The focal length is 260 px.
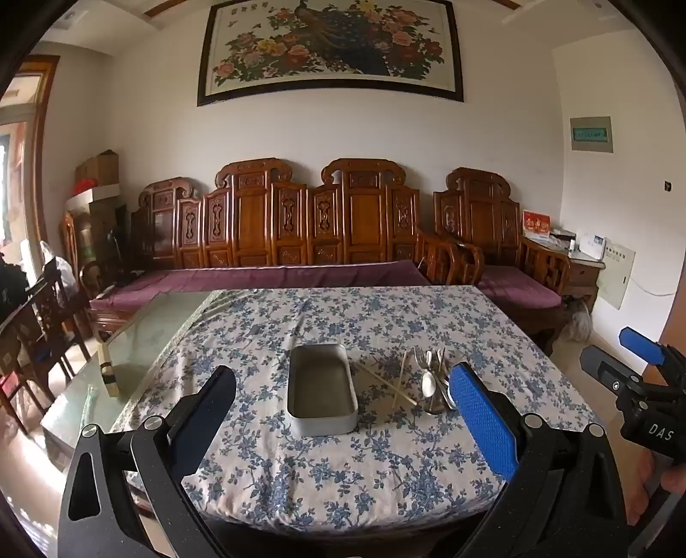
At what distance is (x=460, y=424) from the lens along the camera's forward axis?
0.421m

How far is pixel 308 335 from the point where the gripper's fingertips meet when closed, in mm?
591

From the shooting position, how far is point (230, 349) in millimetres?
639

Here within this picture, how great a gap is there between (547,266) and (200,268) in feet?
7.385

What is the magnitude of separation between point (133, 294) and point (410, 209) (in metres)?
1.764

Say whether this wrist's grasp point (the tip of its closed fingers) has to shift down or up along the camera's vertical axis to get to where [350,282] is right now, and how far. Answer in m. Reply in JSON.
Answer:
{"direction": "up", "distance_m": 0.084}

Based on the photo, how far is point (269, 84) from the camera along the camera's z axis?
1263 millimetres

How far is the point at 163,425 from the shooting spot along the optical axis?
0.063 m

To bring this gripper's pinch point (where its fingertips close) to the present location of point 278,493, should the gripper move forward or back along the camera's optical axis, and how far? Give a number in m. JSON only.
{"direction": "forward", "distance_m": 0.174}

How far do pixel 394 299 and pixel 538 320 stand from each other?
2.999ft

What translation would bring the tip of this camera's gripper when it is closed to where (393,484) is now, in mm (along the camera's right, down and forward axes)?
(79, 262, 192)

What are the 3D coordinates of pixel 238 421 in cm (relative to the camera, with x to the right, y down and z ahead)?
(-19.9, 24.7, 43.3)

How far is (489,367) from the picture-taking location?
22.16 inches

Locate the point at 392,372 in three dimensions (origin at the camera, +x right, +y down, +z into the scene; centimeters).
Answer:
(11.4, 18.2, 57.3)

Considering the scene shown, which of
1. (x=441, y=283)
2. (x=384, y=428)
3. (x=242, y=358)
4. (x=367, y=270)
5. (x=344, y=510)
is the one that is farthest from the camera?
(x=367, y=270)

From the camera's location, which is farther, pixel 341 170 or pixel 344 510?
pixel 341 170

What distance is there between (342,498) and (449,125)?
1.936 m

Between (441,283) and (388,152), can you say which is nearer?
(441,283)

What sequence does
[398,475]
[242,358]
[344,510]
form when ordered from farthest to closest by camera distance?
1. [242,358]
2. [398,475]
3. [344,510]

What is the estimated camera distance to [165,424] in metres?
0.064

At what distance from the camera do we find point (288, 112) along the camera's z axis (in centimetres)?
137.0

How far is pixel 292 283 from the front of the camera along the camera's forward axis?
1.310 meters

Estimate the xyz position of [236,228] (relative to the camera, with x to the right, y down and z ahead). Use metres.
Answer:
(-0.678, -0.405, 1.557)

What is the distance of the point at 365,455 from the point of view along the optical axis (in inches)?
14.83

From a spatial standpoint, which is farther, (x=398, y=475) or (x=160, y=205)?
(x=160, y=205)

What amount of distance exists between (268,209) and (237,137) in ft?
1.834

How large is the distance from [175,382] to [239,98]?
171.1cm
